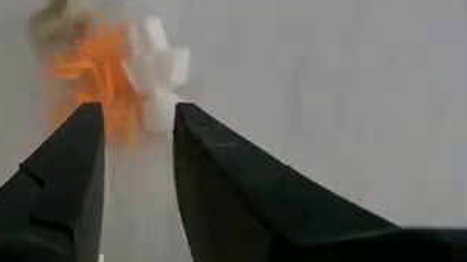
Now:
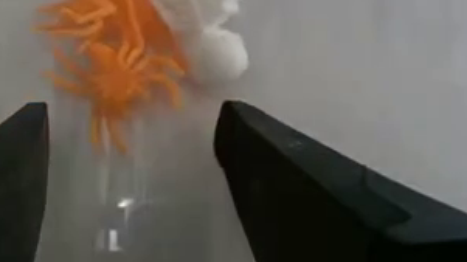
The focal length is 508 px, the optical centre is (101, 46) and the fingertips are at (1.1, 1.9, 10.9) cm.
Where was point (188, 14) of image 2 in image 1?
[146, 80]
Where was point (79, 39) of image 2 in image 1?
[65, 82]
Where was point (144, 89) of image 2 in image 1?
[110, 132]
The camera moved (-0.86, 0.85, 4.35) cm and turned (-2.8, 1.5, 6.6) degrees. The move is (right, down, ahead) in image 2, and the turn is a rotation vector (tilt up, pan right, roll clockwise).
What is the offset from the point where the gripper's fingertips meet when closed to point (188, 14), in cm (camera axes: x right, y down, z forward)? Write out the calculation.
In image 1: (146, 80)
Lens distortion: small
Without the rotation = (146, 80) rotated by (2.8, -1.5, -6.6) degrees = (135, 51)
Shift in x = 135 - 188 = -53 px
Pixels from centre = 135 - 101 = 34 px
Depth = (focal length · move right - pixels from centre · move ahead) / shift = (508 · (-0.86) - 34 · 4.35) / (-53) = (-436.88 - 147.9) / (-53) = -584.78 / (-53) = 11.0 cm
Right of the camera = (x - centre x) · depth / focal length = (188 - 101) · 11.0 / 508 = 1.9 cm
Down from the camera = (y - centre y) · depth / focal length = (14 - 46) · 11.0 / 508 = -0.7 cm
Offset = (right, down, depth) - fingertips = (1.9, -0.7, 11.0) - (1.1, 1.9, 10.9) = (0.8, -2.6, 0.1) cm
Is that point where the fingertips would close? no
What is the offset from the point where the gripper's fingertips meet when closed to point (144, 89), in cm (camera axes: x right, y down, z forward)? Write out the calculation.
In image 1: (110, 132)
Lens distortion: small
Without the rotation = (110, 132) rotated by (2.8, -1.5, -6.6) degrees = (105, 106)
Shift in x = 105 - 144 = -39 px
Pixels from centre = 105 - 101 = 4 px
Depth = (focal length · move right - pixels from centre · move ahead) / shift = (508 · (-0.86) - 4 · 4.35) / (-39) = (-436.88 - 17.4) / (-39) = -454.28 / (-39) = 11.6 cm
Right of the camera = (x - centre x) · depth / focal length = (144 - 101) · 11.6 / 508 = 1.0 cm
Down from the camera = (y - centre y) · depth / focal length = (89 - 46) · 11.6 / 508 = 1.0 cm
Offset = (right, down, depth) - fingertips = (1.0, 1.0, 11.6) - (1.1, 1.9, 10.9) = (-0.1, -0.9, 0.7) cm
Is that point where the fingertips would close? maybe
